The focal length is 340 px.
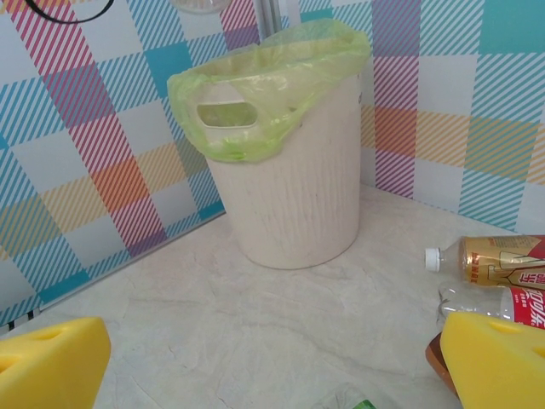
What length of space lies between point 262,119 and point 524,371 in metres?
0.349

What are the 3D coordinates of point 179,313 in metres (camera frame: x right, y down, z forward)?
(-0.132, 0.160, 0.492)

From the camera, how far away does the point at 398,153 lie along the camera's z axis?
63.5cm

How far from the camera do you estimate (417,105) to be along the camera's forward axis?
1.847ft

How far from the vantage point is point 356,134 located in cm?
46.6

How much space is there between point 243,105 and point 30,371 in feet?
1.151

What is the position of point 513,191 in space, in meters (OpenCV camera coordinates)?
(0.369, -0.022, 0.499)

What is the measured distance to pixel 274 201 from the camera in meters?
0.454

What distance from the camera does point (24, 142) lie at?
0.539 m

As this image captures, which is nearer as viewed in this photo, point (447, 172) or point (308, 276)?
point (308, 276)

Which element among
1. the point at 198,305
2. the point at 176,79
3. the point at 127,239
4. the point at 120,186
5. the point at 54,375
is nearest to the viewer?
the point at 54,375

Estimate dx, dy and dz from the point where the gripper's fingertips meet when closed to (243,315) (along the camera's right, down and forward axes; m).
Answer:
(-0.037, 0.119, 0.375)

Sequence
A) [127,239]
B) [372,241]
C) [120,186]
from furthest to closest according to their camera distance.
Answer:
[127,239]
[120,186]
[372,241]

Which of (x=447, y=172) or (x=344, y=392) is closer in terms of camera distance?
(x=344, y=392)

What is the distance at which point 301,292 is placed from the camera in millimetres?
484

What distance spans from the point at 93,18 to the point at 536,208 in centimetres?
75.0

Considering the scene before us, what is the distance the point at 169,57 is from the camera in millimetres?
637

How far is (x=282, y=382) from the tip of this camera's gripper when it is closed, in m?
0.325

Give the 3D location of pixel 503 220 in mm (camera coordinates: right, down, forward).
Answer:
(375, 23, 528)

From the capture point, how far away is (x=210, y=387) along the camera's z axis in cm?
38.4

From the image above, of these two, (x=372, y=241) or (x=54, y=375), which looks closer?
(x=54, y=375)

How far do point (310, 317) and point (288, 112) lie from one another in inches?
10.40

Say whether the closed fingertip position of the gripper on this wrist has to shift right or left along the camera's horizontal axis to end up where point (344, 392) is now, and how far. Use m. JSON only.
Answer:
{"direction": "right", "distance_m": 0.070}

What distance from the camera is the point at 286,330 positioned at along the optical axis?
433mm

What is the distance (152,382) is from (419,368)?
310 millimetres

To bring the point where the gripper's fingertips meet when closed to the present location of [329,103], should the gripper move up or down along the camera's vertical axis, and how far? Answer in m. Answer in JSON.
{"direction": "up", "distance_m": 0.155}

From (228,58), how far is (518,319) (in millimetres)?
538
